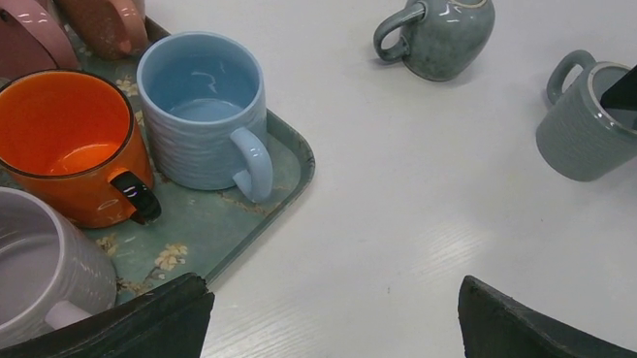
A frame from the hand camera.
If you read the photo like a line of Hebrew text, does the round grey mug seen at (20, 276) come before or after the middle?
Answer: After.
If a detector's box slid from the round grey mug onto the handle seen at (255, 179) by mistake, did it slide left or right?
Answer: Right.
